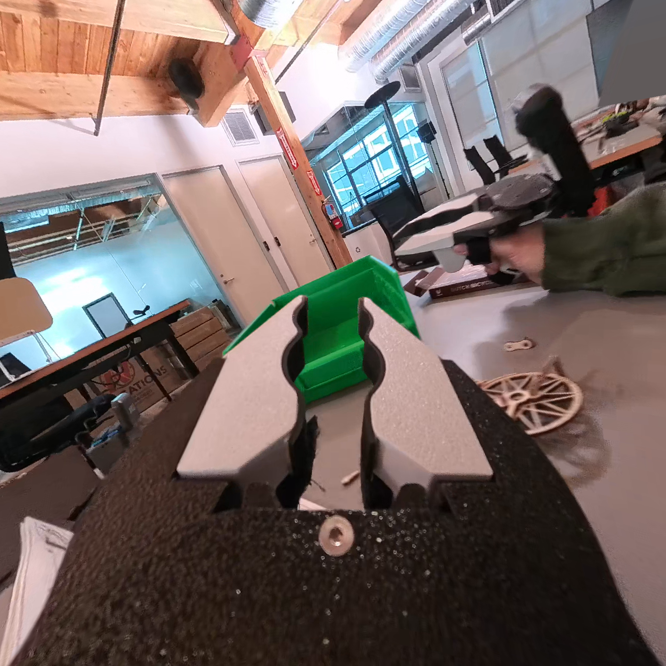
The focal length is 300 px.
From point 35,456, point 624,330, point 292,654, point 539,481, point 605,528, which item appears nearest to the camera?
point 292,654

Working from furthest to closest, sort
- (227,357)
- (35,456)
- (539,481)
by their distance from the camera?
(35,456)
(227,357)
(539,481)

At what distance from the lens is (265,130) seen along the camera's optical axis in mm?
4806

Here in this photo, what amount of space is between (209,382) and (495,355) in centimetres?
27.6

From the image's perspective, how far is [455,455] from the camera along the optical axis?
0.219 ft

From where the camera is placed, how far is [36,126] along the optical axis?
9.600 ft

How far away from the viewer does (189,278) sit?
3.866m

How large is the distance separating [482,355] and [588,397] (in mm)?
99

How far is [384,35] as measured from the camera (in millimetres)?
3872

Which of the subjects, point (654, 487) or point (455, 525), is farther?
point (654, 487)

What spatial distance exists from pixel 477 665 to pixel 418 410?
4.5cm

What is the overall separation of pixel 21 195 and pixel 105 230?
2.222 feet

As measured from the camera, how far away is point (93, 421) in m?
1.885

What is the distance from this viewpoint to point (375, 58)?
15.038ft

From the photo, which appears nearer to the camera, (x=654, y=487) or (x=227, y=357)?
(x=227, y=357)

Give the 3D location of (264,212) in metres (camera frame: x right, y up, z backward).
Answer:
(-1.103, 1.922, -4.723)

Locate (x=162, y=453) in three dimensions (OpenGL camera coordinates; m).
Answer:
(-0.038, -0.027, -0.067)

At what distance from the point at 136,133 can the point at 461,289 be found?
15.122 feet

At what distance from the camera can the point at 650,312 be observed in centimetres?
24.2

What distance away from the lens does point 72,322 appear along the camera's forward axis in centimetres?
300.6

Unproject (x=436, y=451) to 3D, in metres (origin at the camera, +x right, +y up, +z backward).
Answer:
(0.024, -0.027, -0.068)

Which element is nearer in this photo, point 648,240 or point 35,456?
point 648,240

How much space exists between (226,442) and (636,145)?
68.23 inches
